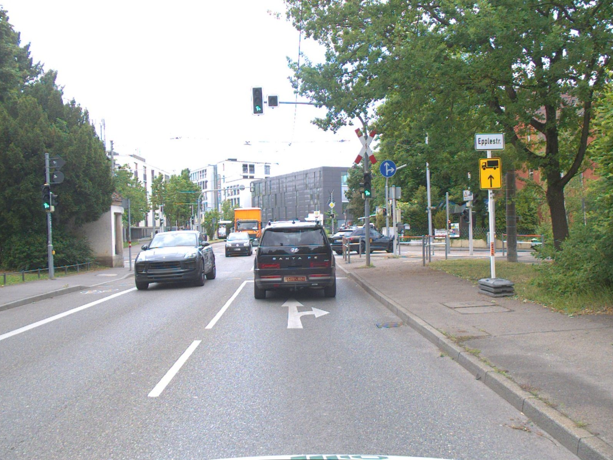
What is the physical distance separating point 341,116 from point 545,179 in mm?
6686

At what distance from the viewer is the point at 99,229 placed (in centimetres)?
2991

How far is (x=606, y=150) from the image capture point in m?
8.85

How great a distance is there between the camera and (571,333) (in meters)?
7.95

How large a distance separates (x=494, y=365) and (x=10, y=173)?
23.0 meters

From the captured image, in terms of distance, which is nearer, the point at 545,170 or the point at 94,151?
the point at 545,170

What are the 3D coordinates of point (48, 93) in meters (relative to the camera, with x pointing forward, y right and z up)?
(27.46, -11.44, 5.78)

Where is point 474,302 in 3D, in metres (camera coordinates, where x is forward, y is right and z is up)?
(11.25, 3.06, -1.26)

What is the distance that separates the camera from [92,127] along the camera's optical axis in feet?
95.1

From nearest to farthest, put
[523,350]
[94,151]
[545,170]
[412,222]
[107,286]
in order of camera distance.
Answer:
1. [523,350]
2. [545,170]
3. [107,286]
4. [94,151]
5. [412,222]

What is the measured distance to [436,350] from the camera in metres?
7.98

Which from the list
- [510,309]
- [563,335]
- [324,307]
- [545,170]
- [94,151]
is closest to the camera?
[563,335]

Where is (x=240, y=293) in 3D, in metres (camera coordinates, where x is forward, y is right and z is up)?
(15.54, -1.66, -1.52)

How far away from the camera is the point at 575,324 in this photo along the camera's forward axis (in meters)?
8.56

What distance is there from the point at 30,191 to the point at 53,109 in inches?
163

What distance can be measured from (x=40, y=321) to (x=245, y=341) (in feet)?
16.9

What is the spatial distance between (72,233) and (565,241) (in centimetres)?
2263

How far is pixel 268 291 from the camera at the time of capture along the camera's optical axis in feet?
46.1

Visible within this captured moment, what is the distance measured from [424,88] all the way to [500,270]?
5.26 metres

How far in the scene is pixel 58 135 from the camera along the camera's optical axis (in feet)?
82.5

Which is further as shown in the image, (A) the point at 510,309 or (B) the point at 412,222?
(B) the point at 412,222

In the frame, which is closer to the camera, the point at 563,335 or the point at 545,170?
the point at 563,335

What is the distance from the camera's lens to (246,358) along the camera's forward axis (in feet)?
25.2
